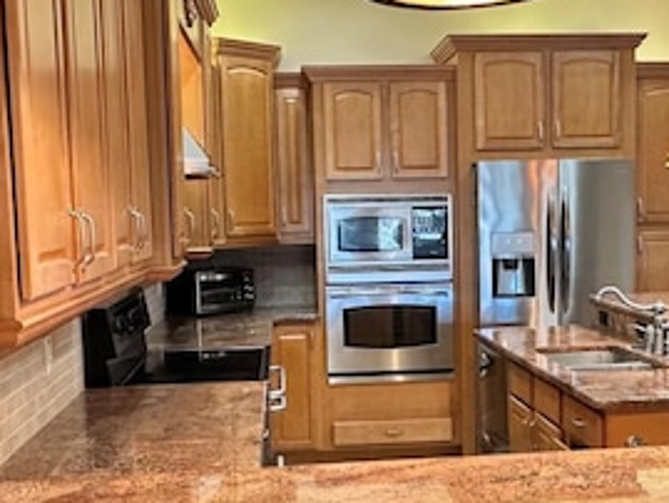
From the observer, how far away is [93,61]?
2031mm

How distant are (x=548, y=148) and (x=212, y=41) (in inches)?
75.6

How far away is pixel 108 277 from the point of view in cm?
211

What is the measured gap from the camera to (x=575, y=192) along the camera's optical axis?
499 cm

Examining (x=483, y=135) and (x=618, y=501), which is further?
(x=483, y=135)

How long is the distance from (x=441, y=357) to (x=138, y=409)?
2.55 m

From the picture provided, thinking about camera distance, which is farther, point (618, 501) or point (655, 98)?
point (655, 98)

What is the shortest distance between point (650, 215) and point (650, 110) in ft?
2.01

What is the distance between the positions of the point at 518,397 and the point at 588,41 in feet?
7.51

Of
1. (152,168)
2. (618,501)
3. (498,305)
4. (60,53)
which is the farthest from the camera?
(498,305)

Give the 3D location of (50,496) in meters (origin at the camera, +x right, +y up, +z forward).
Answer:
(-0.42, -0.37, 1.42)

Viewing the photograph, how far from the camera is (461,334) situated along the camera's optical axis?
16.9ft

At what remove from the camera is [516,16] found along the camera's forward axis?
566 cm

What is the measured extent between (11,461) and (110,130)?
847mm

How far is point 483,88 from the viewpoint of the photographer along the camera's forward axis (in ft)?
16.8

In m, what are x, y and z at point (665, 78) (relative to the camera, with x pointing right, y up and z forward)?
(1.94, 1.01, 5.32)

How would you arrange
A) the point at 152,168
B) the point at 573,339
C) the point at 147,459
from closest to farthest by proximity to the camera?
the point at 147,459 → the point at 152,168 → the point at 573,339

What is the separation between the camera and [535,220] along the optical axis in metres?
5.02

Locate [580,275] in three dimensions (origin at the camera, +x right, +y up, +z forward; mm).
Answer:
(1354, -130, 4989)

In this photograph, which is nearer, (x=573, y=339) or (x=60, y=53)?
(x=60, y=53)

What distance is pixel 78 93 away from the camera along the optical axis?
6.15 ft

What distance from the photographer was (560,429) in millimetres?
3206

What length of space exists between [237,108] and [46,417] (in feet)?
9.43
